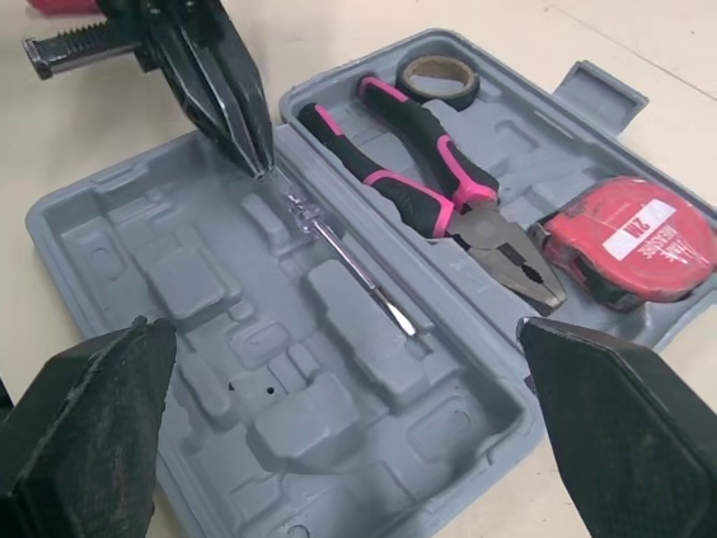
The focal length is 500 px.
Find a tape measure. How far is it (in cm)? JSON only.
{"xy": [636, 244], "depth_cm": 20.0}
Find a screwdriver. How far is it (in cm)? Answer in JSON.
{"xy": [308, 215], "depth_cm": 21.4}
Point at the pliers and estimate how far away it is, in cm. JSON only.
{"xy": [460, 213], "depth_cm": 22.1}
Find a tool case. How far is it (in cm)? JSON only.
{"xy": [328, 438], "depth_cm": 16.1}
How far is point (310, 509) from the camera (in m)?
0.16
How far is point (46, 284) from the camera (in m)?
0.20
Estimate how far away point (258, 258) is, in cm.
20.6
